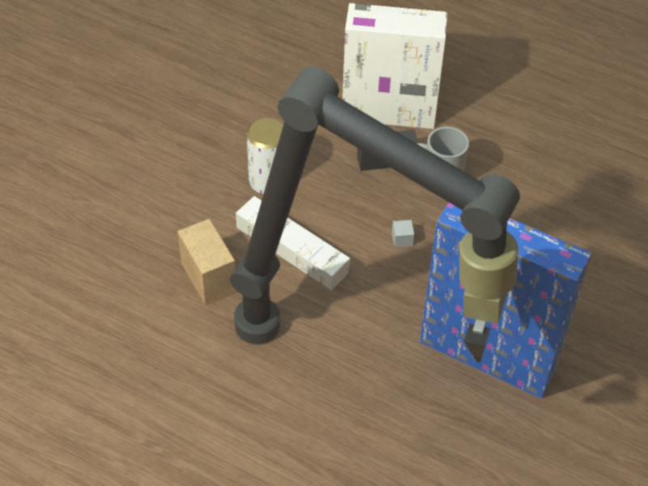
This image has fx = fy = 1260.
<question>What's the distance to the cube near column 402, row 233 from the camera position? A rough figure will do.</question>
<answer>It's 2.0 m away.</answer>
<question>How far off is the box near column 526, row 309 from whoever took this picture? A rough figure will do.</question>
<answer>The depth is 1.7 m.</answer>
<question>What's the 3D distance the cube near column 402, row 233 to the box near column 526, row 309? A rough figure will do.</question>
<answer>Approximately 0.3 m.</answer>
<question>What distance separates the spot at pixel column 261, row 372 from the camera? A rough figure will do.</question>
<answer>Estimated at 1.9 m.</answer>
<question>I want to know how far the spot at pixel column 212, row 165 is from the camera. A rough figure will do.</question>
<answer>It's 2.1 m away.</answer>
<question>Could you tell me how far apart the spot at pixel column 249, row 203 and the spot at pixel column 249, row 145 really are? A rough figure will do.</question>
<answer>Roughly 0.1 m.</answer>
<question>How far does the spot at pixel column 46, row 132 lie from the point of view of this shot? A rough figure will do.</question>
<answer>Depth: 2.1 m.</answer>
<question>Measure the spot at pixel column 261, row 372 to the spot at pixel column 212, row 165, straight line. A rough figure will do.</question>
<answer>About 0.4 m, straight-line.</answer>
